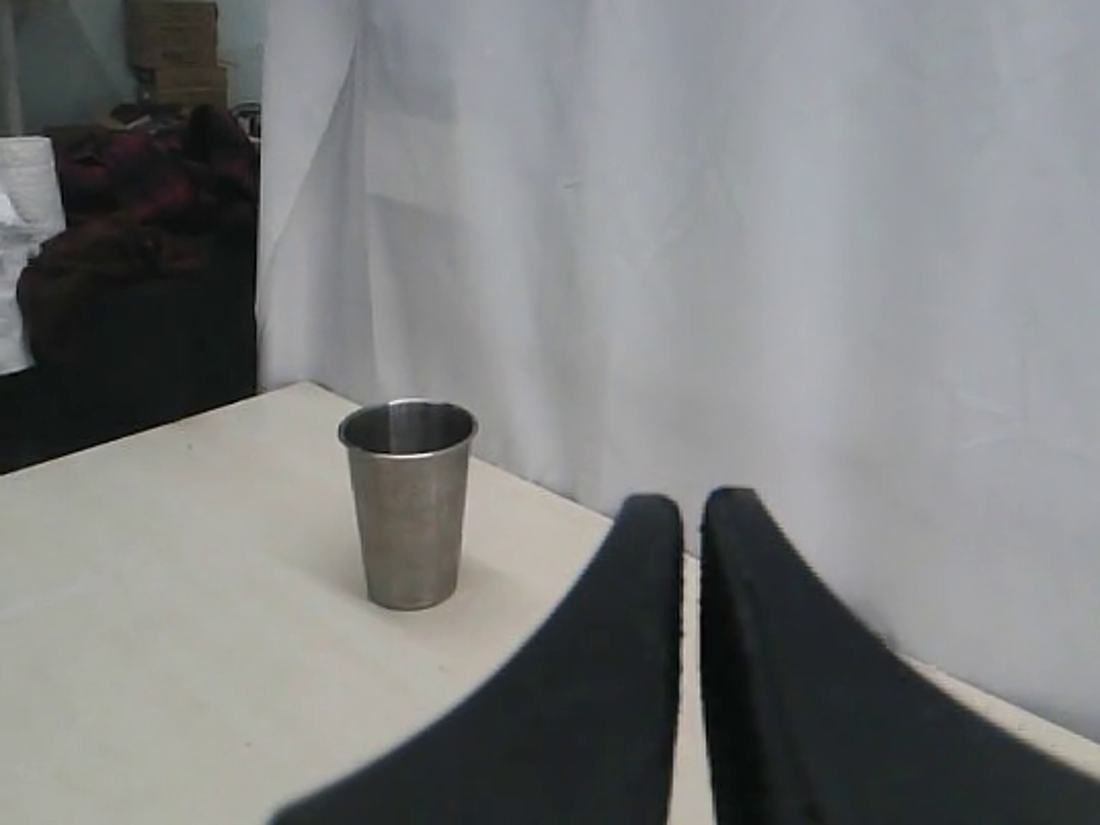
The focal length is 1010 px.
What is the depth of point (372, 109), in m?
0.85
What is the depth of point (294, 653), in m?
0.64
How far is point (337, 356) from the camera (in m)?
0.98
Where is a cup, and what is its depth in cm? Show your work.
Location: (407, 446)
Opposite edges: (386, 606), (411, 400)
Span in the image = sqrt((411 - 386)^2 + (606 - 400)^2) = 208 px
Actual span: about 13.9 cm
Distance from the camera = focal length * actual span / span in the image = 1010 * 13.9 / 208 = 67.5 cm
